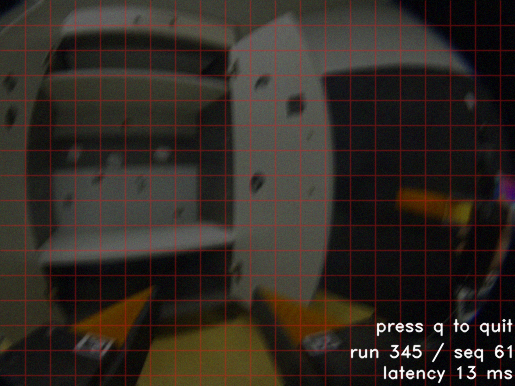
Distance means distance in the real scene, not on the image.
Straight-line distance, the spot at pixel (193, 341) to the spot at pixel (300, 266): 39.4 cm.
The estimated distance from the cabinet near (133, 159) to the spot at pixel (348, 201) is 94.6 cm.
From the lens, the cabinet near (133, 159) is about 55.7 cm away.
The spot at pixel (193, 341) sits 41.1 cm from the camera.
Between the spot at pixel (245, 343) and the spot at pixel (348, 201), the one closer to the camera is the spot at pixel (245, 343).
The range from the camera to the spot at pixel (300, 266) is 33.5 cm.
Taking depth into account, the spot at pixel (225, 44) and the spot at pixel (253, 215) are 53.6 cm apart.
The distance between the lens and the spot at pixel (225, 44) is 45.0 cm.
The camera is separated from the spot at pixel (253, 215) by 43.6 cm.
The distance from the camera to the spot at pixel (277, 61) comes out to 35.3 cm.
